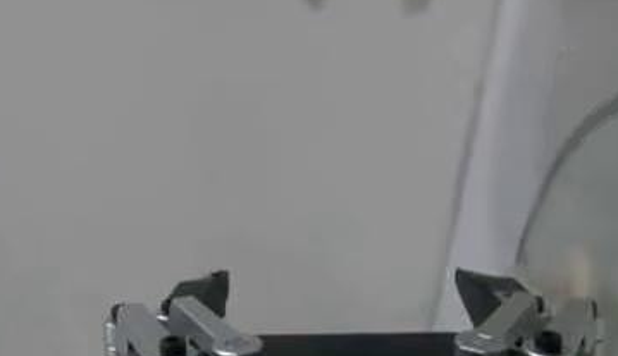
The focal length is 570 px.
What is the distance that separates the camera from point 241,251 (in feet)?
2.27

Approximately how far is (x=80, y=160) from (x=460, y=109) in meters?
0.46

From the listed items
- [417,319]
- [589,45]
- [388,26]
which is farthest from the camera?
[417,319]

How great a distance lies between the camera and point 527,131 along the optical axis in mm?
472

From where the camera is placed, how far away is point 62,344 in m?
0.73

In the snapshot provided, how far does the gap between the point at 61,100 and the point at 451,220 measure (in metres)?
0.49

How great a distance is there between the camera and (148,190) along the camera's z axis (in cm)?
68.8

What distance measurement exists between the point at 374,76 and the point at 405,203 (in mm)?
154

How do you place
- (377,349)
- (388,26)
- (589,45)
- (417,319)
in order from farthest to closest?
(417,319)
(388,26)
(589,45)
(377,349)

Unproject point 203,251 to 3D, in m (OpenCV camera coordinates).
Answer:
(-0.128, 0.089, 0.697)

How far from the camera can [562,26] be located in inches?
17.05

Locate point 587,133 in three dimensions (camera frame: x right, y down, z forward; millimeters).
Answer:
(177, -28, 355)

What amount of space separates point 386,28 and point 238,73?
0.587 ft

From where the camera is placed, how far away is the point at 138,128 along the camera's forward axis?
67.5 cm

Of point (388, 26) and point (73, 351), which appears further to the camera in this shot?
point (73, 351)

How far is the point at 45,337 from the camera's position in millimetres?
730

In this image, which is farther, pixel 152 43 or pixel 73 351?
pixel 73 351

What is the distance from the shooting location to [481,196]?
58.1 centimetres

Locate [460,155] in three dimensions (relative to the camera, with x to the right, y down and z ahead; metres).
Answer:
(0.176, -0.026, 0.655)

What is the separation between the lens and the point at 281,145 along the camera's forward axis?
2.194ft

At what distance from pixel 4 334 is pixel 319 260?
1.367 feet

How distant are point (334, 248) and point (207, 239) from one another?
15.5 centimetres
